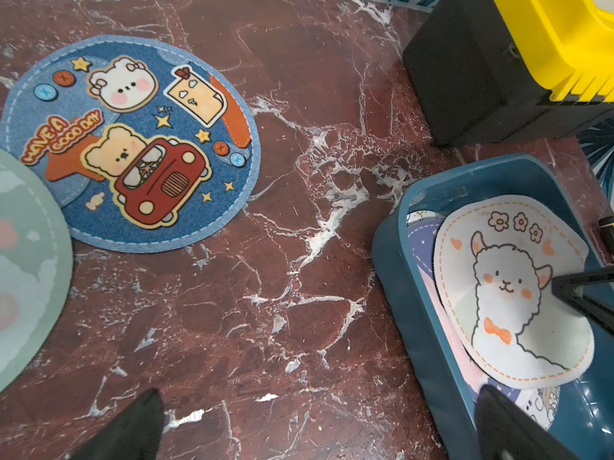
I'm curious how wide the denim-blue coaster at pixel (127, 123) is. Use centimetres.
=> ~16.8 centimetres
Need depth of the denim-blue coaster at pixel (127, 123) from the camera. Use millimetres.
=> ~252 millimetres
